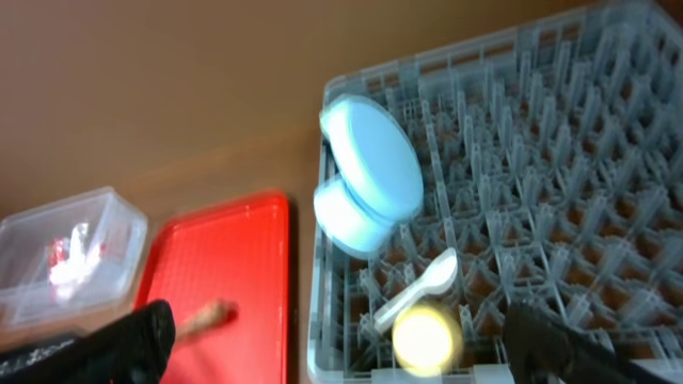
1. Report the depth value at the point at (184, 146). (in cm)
Around 78.1 centimetres
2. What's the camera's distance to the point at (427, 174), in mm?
Around 552 millimetres
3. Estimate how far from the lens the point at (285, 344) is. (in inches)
Around 18.8 inches
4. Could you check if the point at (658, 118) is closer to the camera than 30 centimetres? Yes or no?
No
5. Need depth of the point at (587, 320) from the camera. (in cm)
Around 37.6 centimetres
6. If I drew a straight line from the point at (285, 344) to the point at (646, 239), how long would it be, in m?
Around 0.465 metres
